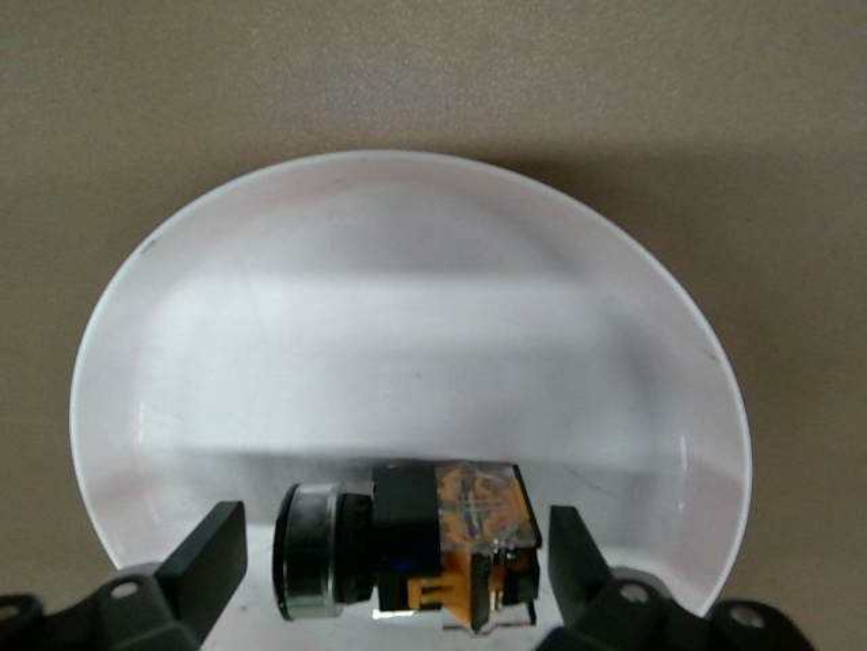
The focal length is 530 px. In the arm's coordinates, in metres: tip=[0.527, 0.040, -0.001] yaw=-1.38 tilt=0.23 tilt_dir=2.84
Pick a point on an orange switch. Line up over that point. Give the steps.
Orange switch: at (434, 551)
Going straight down, the gripper lands at: (402, 518)
Offset right in the image ≈ 0.013 m
Offset up in the image ≈ 0.016 m, ignoring height (the point only appears below the landing spot because of the viewpoint)
Image right, in the arm's axes = (cos(yaw), sin(yaw)) = (cos(-1.38), sin(-1.38)) = (0.190, -0.982)
Image up, in the arm's axes = (-sin(yaw), cos(yaw)) = (0.982, 0.190)
Move = offset right × image right + offset up × image up = 0.013 × (0.190, -0.982) + 0.016 × (0.982, 0.190) = (0.018, -0.010) m
Target = tip + move = (0.527, 0.040) + (0.018, -0.010) = (0.545, 0.030) m
Length of the move = √(0.018² + (-0.010)²) = 0.021 m
Lined up before moving (within 0.02 m)? 0.021 ≥ 0.02, so no
